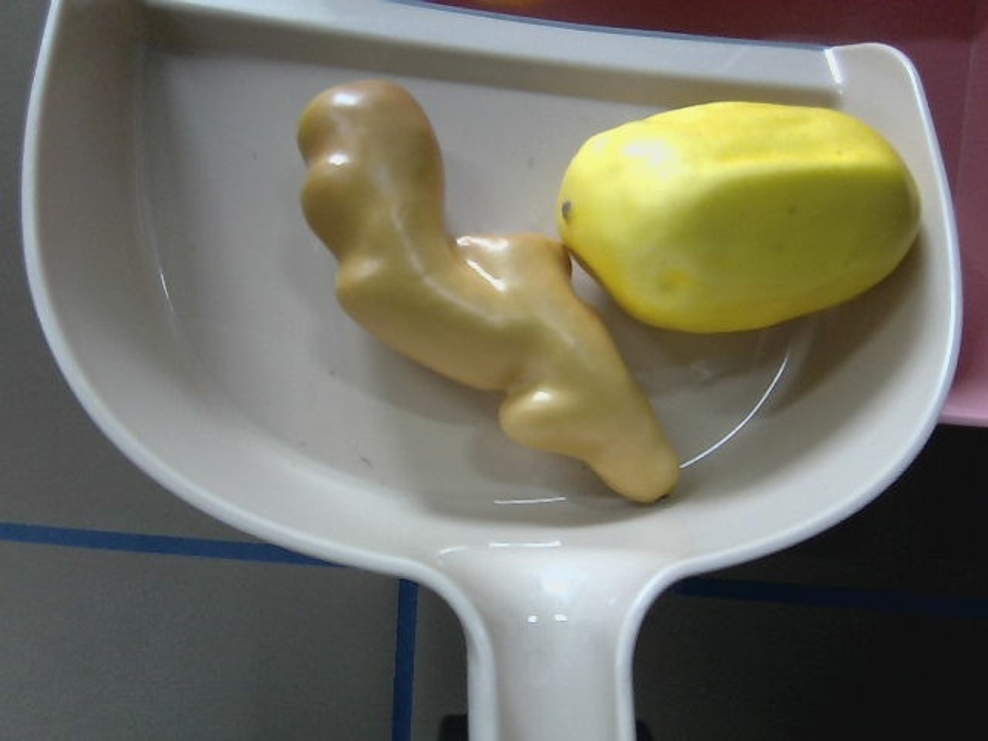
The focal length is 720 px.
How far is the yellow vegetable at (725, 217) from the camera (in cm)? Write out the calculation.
Physical size ≈ 9.3 cm
Edges: (567, 244), (916, 185)
Size in pixels = √((916 - 567)² + (244 - 185)²) = 354 px
Distance = focal length × physical size / size in pixels = 720 × 9.3 / 354 = 18.9 cm
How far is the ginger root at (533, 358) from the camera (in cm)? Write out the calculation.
Physical size ≈ 13.5 cm
Edges: (299, 125), (667, 492)
Size in pixels = √((667 - 299)² + (492 - 125)²) = 520 px
Distance = focal length × physical size / size in pixels = 720 × 13.5 / 520 = 18.7 cm
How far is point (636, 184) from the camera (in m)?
0.183
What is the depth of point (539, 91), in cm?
21.5
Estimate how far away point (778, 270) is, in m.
0.184
